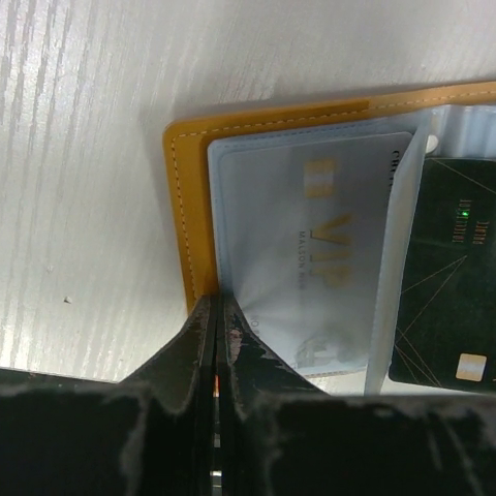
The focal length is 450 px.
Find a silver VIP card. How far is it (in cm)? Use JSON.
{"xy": [299, 193], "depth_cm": 14.0}
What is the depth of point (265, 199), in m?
0.140
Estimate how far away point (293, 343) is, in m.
0.168
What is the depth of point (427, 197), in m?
0.140
